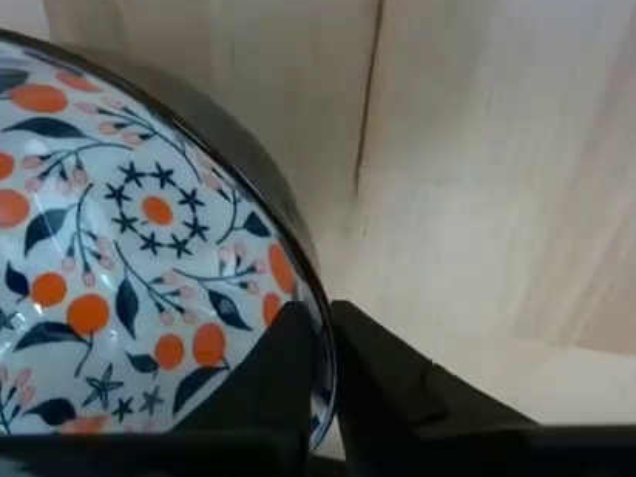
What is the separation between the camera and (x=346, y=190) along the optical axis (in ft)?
0.458

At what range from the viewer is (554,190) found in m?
0.129

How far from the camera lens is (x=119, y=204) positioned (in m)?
0.144

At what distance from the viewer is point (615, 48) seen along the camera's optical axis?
0.109 m

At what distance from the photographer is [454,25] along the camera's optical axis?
11.2 cm

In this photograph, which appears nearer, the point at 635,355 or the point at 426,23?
the point at 426,23

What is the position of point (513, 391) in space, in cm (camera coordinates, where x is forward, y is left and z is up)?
(17.0, -6.4, -5.1)

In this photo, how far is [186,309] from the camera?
147mm

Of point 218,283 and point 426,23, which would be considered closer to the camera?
point 426,23

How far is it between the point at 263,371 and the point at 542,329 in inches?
4.35

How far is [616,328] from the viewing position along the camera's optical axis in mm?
148

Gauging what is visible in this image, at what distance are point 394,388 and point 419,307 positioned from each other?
90 mm

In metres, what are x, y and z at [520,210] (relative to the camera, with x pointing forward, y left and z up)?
(0.133, -0.052, 0.007)

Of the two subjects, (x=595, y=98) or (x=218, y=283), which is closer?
(x=595, y=98)

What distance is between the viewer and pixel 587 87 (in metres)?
0.114

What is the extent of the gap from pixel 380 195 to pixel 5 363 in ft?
0.390

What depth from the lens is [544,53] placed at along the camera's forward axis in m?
0.112

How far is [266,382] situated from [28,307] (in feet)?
0.366

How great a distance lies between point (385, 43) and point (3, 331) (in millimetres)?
133

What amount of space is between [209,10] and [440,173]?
2.75 inches

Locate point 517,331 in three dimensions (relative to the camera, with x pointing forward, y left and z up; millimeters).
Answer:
(156, -60, -28)
